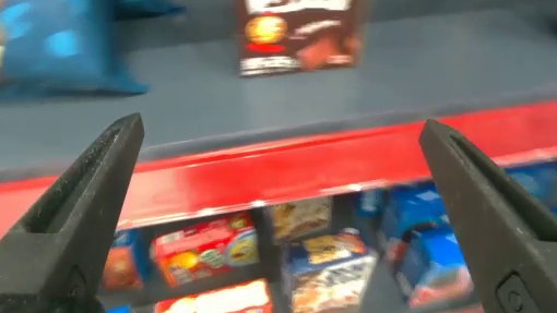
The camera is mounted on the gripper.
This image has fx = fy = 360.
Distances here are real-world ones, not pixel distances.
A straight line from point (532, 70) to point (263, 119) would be 220 millimetres long.
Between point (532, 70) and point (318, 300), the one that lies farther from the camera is point (318, 300).
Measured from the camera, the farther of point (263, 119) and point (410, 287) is point (410, 287).
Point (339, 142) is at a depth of 253 millimetres.
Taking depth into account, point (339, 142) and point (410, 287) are 424 millimetres apart.
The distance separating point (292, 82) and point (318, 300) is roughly 356 millimetres.
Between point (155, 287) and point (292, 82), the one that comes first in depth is point (292, 82).
